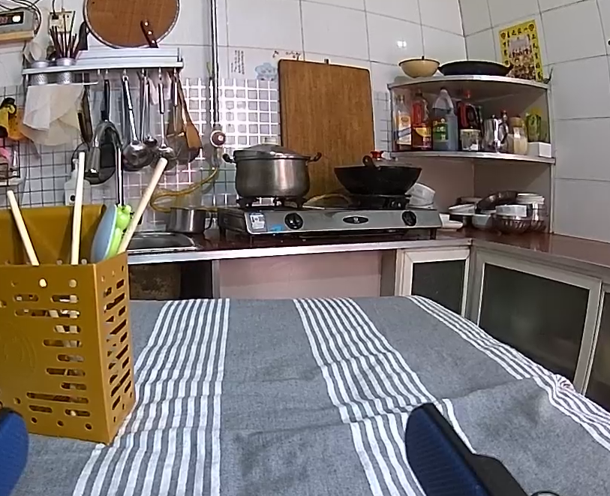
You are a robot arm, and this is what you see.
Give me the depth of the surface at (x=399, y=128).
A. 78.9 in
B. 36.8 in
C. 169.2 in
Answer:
A
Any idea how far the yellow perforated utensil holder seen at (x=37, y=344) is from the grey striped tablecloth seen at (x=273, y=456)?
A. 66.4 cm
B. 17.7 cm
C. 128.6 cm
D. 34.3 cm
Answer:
B
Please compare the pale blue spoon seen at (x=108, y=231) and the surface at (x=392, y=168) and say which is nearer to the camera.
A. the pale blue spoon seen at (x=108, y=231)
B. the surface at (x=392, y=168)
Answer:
A
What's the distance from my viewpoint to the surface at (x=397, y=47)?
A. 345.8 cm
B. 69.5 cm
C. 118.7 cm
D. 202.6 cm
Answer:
D
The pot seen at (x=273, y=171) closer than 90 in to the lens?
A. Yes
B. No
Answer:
A
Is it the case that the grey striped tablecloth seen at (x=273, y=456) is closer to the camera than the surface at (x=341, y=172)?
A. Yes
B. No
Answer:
A
